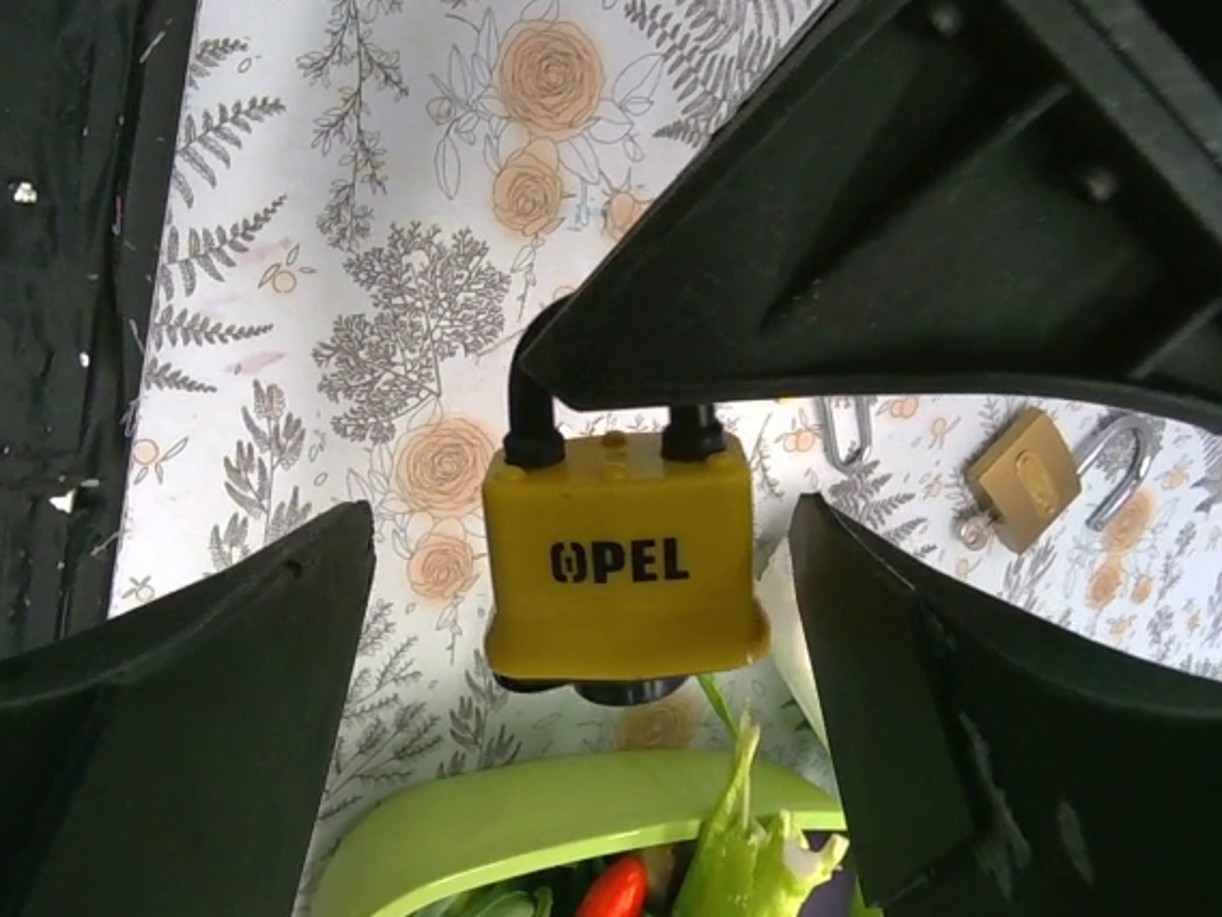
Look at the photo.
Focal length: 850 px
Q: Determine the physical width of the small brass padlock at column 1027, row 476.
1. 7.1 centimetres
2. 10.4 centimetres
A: 1
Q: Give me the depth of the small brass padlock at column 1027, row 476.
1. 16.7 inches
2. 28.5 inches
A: 1
